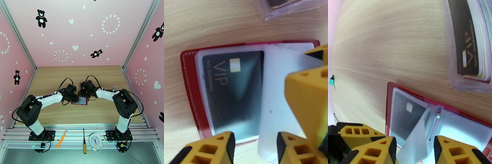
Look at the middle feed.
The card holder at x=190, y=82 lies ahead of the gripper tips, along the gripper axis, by 0.026 m.
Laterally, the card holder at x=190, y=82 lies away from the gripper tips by 0.056 m to the left.
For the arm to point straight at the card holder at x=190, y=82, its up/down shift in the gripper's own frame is 0.032 m up.
